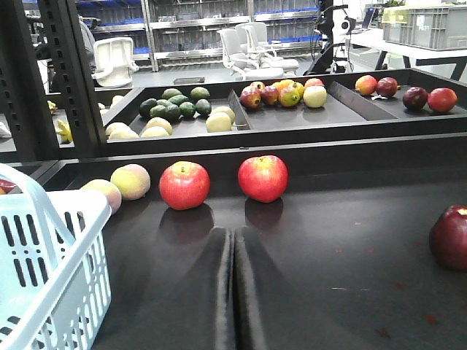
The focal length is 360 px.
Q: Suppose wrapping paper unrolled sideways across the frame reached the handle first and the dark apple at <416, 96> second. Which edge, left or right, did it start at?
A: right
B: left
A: B
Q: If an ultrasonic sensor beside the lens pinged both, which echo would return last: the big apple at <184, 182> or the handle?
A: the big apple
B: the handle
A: A
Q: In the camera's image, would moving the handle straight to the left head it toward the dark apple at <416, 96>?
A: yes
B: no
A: B
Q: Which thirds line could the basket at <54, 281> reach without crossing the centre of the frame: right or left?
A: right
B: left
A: B
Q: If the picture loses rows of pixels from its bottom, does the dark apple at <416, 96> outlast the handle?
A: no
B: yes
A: B
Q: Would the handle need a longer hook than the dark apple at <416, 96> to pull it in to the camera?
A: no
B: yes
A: A
